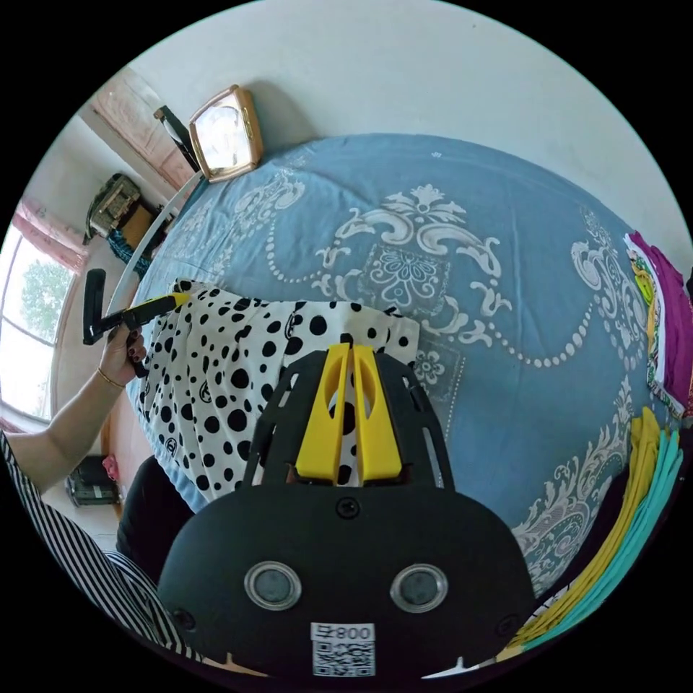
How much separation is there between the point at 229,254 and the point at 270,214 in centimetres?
14.4

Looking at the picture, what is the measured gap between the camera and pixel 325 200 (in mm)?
371

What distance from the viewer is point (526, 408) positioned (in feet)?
0.612

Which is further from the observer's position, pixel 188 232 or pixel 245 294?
pixel 188 232

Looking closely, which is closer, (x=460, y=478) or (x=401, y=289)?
(x=460, y=478)

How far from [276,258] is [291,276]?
0.071 m

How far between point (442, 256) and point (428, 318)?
10.9 cm

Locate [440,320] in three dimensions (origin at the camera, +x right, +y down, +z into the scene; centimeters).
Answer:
(12.1, -4.1, 24.9)

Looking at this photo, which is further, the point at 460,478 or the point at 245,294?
the point at 245,294

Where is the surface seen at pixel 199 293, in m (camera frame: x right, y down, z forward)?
(-0.350, -0.136, 0.384)

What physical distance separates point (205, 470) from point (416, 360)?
39.5 centimetres

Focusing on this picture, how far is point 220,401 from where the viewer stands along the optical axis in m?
0.294

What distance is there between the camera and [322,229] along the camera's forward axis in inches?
13.70

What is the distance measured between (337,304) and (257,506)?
0.757 ft

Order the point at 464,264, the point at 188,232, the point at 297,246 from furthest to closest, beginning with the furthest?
the point at 188,232 → the point at 297,246 → the point at 464,264

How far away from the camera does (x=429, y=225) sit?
28.9 centimetres

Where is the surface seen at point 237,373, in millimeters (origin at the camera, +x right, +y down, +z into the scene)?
(-181, 35, 297)

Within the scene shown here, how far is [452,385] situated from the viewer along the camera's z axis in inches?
8.80

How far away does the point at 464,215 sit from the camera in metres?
0.274

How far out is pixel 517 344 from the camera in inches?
8.27

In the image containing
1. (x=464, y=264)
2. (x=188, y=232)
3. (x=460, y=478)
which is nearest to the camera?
(x=460, y=478)

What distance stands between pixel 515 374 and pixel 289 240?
0.451 m

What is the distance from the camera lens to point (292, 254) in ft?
1.156
